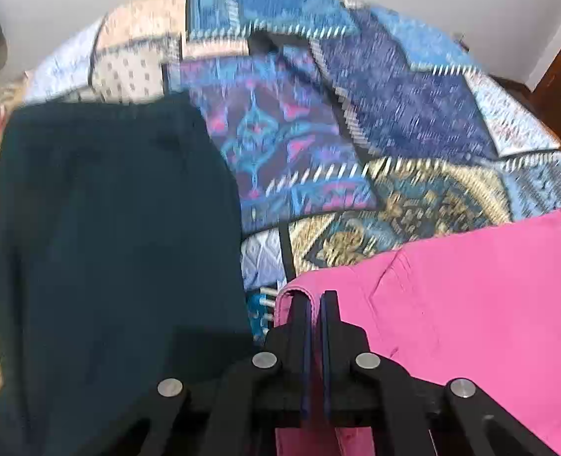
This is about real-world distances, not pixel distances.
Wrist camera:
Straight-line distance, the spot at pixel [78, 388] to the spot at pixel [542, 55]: 253.4 centimetres.
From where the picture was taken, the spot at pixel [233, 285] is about 16.7 centimetres away.
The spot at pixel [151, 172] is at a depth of 19.4 centimetres.
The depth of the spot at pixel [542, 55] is 124.0 centimetres.
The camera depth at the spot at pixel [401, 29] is 38.4 centimetres.
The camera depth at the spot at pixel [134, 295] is 16.1 centimetres.
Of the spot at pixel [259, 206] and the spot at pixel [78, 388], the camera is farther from the spot at pixel [259, 206].
